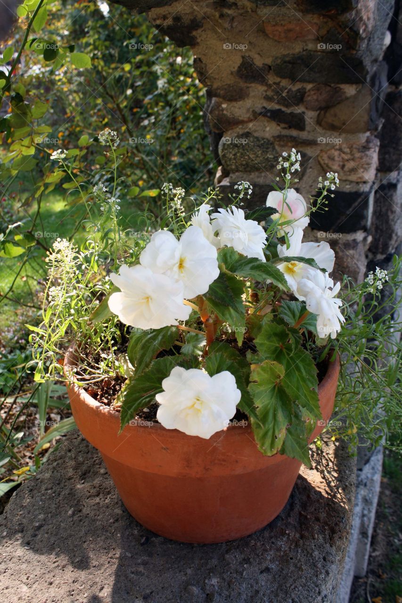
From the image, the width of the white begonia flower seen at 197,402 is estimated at 93mm.
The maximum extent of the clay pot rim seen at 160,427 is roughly 350mm.
